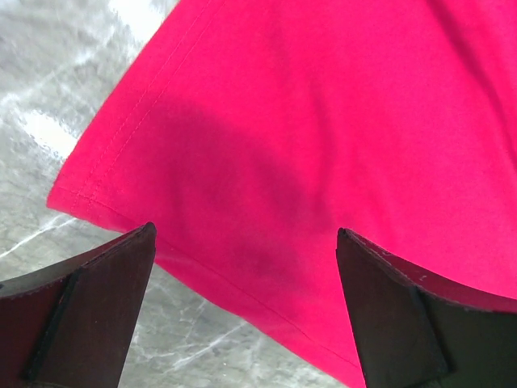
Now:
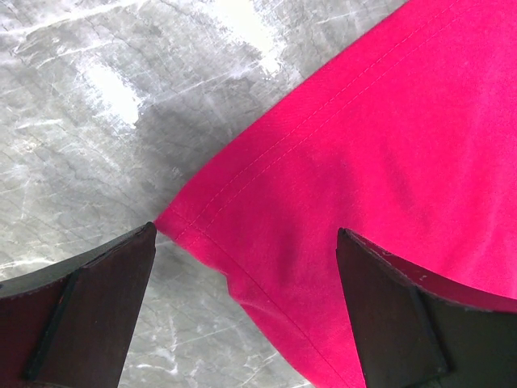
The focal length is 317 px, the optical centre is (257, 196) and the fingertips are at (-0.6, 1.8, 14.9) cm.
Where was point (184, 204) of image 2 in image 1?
[68, 178]
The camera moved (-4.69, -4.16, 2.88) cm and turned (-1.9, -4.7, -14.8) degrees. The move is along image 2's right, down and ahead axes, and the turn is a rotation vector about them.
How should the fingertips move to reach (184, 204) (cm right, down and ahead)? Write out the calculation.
In image 1: (68, 178)
Lens distortion: small
Corrected for the turn = (68, 178) rotated by (1.9, 4.7, 14.8) degrees = (112, 126)
Parallax in y = 126 − 204 = -78 px
Pixels from centre = 126 − 196 = -70 px
Depth = (focal length × move down − pixels from centre × move ahead) / parallax = (317 × (-4.16) − (-70) × 2.88) / (-78) = (-1318.72 − (-201.6)) / (-78) = -1117.12 / (-78) = 14.3 cm
Right of the camera = (x − centre x) × depth / focal length = (184 − 257) × 14.3 / 317 = -3.3 cm
Down from the camera = (y − centre y) × depth / focal length = (204 − 196) × 14.3 / 317 = 0.4 cm
From the fingertips = (right, down, depth) − fingertips = (-3.3, 0.4, 14.3) − (-0.6, 1.8, 14.9) = (-2.7, -1.4, -0.6) cm
Between the fingers? maybe
